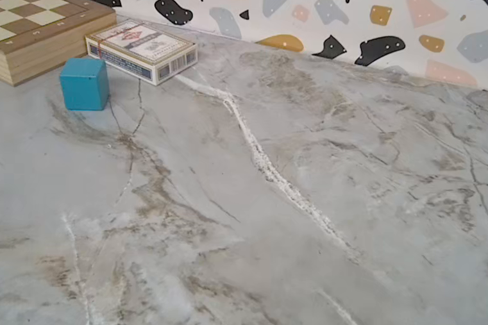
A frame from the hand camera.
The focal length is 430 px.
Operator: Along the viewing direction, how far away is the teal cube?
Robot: 13 inches
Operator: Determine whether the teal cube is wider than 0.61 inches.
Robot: Yep
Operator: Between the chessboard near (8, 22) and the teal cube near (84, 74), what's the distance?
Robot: 5 inches
